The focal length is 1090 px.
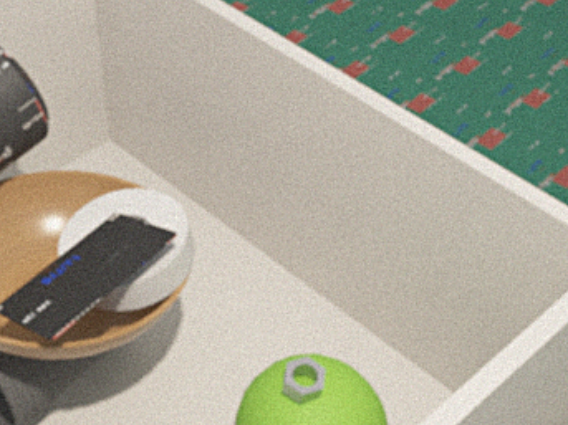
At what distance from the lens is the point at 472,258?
0.575 meters

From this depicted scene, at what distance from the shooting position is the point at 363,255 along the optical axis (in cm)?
64.4

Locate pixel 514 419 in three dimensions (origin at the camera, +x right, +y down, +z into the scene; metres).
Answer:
(0.104, 0.093, 0.493)

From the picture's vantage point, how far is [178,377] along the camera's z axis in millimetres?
649

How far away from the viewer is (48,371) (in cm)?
58.9

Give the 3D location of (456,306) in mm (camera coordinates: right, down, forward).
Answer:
(95, 52, 605)

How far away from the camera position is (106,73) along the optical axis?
2.484ft

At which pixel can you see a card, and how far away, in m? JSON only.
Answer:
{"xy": [85, 275], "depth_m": 0.540}

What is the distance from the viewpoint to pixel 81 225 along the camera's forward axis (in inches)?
22.84

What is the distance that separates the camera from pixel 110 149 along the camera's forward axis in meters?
0.796

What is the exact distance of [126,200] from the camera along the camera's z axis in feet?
1.930
